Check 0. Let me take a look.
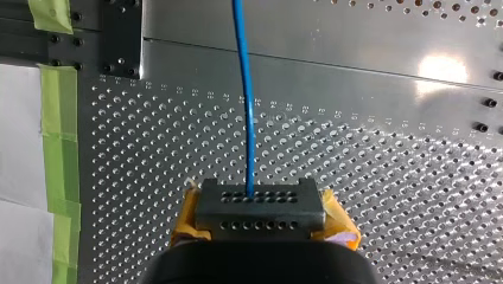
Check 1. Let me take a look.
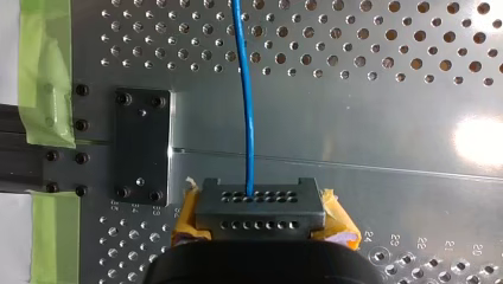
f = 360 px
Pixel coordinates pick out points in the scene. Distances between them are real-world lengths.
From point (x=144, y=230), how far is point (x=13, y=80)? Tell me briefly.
Best guess: 177 mm.
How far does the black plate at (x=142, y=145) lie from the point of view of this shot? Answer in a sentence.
I'd say 305 mm.
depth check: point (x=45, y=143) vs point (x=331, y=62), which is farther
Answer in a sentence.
Point (x=45, y=143) is further.
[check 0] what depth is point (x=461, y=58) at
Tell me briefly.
Somewhere near 403 mm.
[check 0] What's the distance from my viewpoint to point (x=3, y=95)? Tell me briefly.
Close to 481 mm.
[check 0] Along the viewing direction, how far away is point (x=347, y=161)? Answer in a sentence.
The camera is 454 mm from point (x=347, y=161).
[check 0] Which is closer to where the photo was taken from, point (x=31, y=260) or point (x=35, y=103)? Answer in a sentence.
Point (x=35, y=103) is closer to the camera.
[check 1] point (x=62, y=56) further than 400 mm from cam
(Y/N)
N.
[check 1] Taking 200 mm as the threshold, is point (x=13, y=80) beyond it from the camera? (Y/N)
Y.
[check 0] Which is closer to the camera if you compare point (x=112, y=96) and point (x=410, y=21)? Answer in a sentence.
It looks like point (x=410, y=21) is nearer.
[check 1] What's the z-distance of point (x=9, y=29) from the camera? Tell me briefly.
Approximately 318 mm.
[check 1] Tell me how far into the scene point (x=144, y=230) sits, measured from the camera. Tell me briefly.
319 mm, roughly.
